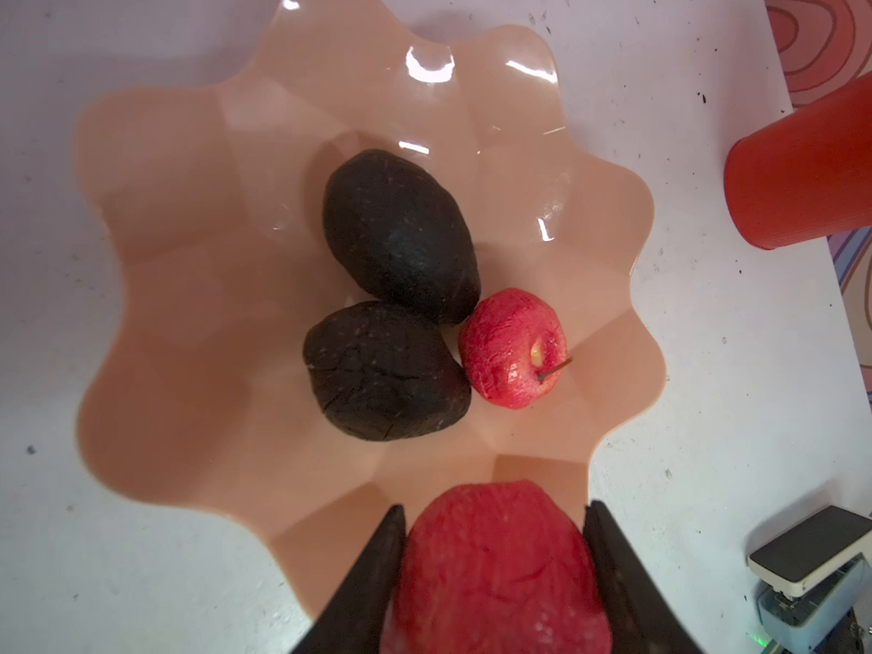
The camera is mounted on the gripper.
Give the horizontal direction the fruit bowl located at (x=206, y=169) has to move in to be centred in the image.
Right
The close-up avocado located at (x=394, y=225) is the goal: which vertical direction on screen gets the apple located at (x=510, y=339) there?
Up
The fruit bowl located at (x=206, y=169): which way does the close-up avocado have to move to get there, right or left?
Left
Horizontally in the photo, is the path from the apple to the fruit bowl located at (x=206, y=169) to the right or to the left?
Left
